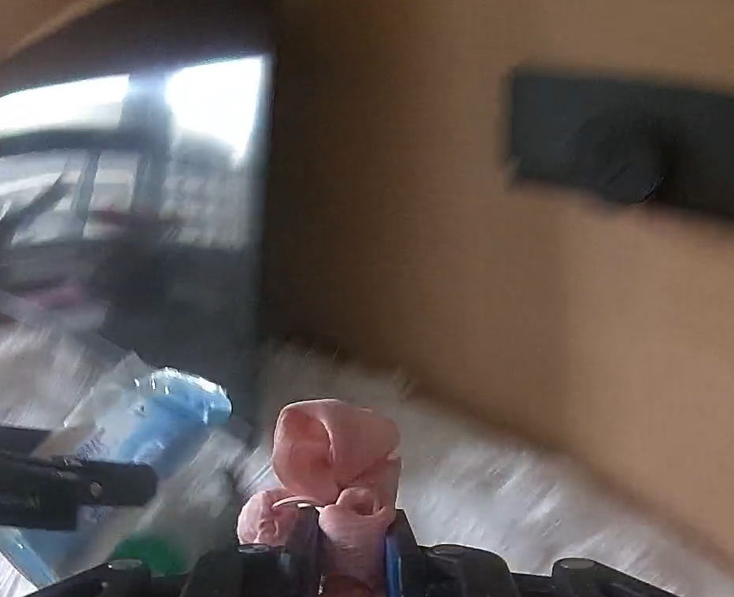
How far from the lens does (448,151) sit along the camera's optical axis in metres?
0.440

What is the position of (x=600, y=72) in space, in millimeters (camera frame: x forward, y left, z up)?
(342, -151, 151)

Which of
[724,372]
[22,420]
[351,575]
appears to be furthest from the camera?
[22,420]

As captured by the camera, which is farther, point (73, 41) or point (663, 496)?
point (73, 41)

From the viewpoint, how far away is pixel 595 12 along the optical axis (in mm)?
336

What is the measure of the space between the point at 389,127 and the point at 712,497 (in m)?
0.377

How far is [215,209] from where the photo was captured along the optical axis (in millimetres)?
449

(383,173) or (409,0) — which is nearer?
(409,0)

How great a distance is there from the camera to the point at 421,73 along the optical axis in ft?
1.439

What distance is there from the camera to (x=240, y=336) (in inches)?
17.57

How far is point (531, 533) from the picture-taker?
377mm

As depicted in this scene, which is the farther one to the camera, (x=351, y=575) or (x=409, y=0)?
(x=409, y=0)

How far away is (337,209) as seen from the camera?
52.7cm

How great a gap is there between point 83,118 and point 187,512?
1.446 feet

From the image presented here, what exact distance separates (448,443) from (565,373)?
0.105m

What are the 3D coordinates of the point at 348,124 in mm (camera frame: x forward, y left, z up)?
(500, 16, 153)

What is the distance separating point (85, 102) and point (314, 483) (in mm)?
604

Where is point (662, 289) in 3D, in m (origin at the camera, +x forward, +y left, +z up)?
(0.352, -0.194, 0.011)

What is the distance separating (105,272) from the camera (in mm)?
588

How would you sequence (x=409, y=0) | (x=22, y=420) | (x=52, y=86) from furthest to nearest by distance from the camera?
(x=52, y=86) → (x=22, y=420) → (x=409, y=0)

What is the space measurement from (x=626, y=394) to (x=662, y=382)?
0.029 metres

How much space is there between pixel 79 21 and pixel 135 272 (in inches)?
13.13

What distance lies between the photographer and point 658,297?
356 millimetres
